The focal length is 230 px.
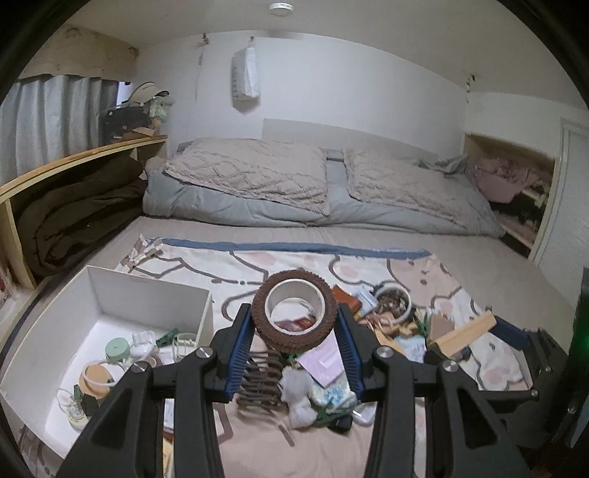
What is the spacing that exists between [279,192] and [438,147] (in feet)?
3.885

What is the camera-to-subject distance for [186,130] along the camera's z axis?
40.71 inches

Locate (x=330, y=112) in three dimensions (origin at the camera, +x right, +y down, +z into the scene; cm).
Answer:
(20.9, -76.9, 106.1)

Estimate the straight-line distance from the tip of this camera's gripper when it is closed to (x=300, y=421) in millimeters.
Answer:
211

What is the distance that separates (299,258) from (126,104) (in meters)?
1.168

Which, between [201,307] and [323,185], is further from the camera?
[323,185]

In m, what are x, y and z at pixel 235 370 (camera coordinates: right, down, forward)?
(-0.021, 0.045, 0.075)

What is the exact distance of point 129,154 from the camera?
741 millimetres

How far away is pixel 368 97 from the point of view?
3.330 feet

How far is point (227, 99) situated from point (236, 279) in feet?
3.353

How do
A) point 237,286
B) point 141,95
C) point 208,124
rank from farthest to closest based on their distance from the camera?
point 208,124, point 141,95, point 237,286

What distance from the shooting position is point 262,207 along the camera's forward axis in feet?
2.753

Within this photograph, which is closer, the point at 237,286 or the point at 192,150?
the point at 237,286

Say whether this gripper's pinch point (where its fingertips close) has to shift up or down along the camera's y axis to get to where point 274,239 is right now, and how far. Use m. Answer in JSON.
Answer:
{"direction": "up", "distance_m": 0.079}

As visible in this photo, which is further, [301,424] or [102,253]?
[102,253]

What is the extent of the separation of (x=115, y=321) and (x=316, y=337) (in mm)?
436

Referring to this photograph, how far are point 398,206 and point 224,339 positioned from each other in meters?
1.011

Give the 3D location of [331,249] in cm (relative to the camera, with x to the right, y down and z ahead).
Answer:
(11.4, -0.8, 65.1)

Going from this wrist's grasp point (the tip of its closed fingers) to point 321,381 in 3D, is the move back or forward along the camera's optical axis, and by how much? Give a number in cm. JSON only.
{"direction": "forward", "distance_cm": 15.6}

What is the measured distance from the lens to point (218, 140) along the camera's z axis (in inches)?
38.49

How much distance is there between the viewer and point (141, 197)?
2.355 ft

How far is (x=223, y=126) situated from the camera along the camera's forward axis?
105.4 centimetres

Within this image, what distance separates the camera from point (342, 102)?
1029mm

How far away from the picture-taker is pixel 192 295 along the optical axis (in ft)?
1.058

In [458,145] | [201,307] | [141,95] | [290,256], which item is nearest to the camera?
[201,307]

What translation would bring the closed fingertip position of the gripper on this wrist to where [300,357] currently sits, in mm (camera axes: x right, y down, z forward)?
(13, 128, 195)

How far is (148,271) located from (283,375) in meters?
0.423
